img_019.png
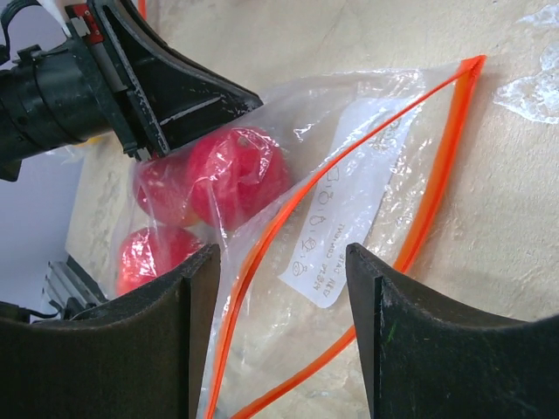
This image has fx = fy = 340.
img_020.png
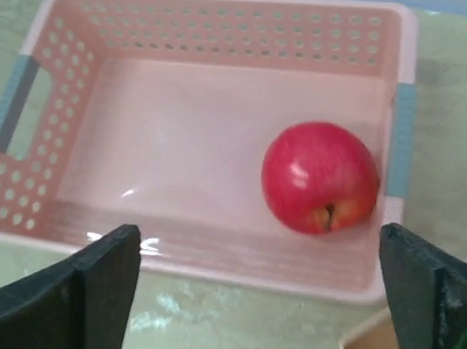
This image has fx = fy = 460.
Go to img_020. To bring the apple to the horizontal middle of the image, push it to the left.
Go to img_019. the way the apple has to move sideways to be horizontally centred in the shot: right.
